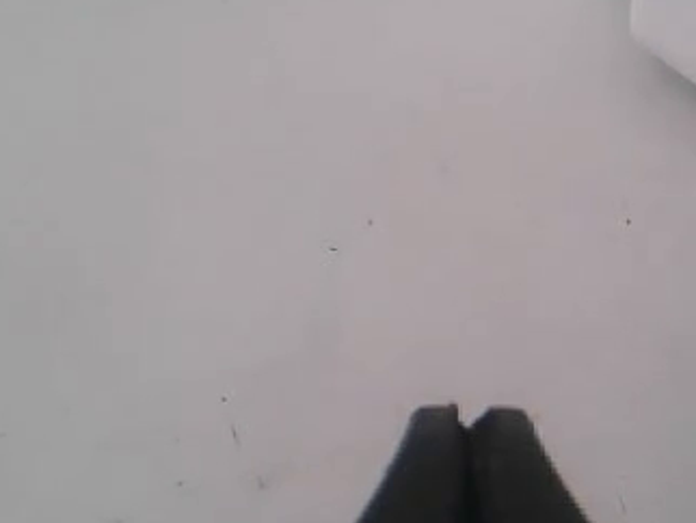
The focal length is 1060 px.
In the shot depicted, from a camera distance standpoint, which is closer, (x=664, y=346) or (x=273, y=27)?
(x=664, y=346)

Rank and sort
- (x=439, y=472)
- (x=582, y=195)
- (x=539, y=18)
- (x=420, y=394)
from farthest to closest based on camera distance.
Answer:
(x=539, y=18) → (x=582, y=195) → (x=420, y=394) → (x=439, y=472)

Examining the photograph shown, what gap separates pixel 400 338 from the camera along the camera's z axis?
0.304 metres

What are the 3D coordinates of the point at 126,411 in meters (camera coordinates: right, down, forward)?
(-0.059, 0.040, 0.299)

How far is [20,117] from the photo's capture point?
401mm

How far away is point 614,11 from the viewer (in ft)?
1.328

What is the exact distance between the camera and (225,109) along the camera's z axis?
391mm

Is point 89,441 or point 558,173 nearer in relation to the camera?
point 89,441

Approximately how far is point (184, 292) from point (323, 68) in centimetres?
11.8

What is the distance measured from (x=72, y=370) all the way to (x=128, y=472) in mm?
42

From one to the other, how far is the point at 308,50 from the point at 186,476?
19.0 cm

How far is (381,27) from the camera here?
416 mm

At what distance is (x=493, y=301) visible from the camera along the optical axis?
0.309 meters

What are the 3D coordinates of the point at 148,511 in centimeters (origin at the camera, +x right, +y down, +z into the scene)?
(-4.9, 6.1, 27.5)

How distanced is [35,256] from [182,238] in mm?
45

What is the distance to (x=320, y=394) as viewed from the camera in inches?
11.58

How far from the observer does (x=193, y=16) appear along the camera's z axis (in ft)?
1.437

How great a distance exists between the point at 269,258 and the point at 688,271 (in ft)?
0.419

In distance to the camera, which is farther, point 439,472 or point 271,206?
point 271,206

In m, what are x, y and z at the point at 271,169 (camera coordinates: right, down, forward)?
(-0.026, -0.031, 0.364)

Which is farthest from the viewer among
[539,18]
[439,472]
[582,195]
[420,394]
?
[539,18]

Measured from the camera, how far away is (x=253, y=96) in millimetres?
394

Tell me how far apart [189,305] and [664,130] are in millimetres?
168
